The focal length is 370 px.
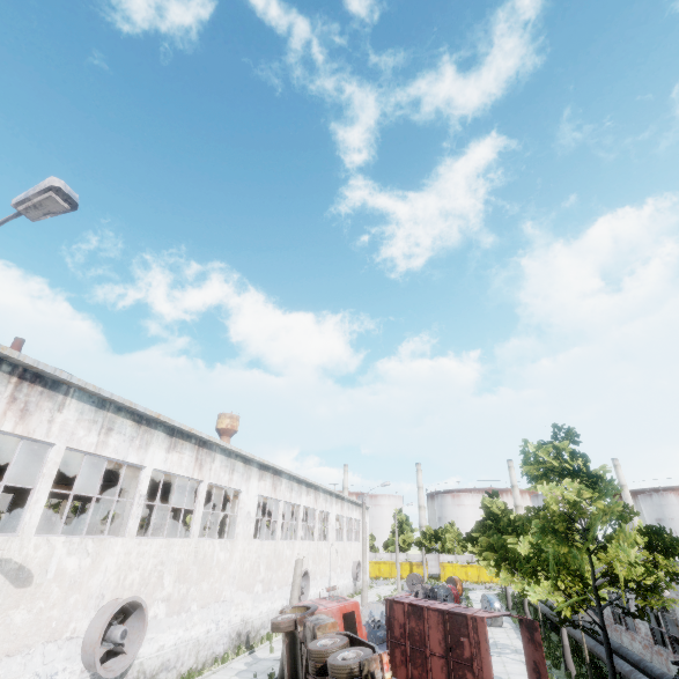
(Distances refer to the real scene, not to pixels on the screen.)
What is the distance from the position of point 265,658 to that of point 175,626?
245 inches

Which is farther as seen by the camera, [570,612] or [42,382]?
[570,612]

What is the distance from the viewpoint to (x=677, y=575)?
11894mm

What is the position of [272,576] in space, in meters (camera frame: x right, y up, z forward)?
(-4.45, -15.82, 24.41)

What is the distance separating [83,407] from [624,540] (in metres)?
19.9

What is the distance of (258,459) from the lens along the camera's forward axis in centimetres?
2355

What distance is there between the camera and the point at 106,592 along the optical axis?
1299cm

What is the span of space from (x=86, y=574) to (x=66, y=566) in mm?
893

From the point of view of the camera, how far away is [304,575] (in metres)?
28.8

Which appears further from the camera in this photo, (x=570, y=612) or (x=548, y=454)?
(x=548, y=454)

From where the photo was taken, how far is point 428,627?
14984mm

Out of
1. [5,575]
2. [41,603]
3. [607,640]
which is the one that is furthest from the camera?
[607,640]

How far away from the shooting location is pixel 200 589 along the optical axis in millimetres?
17617

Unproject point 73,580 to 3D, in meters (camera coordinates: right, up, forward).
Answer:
(-8.60, -7.82, 11.92)

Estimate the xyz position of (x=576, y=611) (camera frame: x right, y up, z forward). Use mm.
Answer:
(8549, -9844, 13194)

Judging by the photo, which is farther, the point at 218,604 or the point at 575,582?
the point at 218,604

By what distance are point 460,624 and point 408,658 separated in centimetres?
332

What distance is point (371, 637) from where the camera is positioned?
22210 mm

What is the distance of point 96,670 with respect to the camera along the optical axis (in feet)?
38.9

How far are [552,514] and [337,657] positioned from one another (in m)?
10.2

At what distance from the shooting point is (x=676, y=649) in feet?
56.0

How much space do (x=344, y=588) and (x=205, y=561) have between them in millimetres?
26689

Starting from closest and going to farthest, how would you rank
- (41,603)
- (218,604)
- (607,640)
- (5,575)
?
(5,575) < (41,603) < (607,640) < (218,604)
